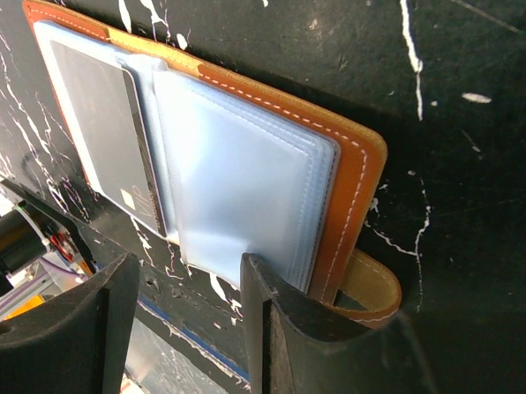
Give the distance from the end effector fingertips to the grey credit card. In cm, please.
7.6 cm, roughly.
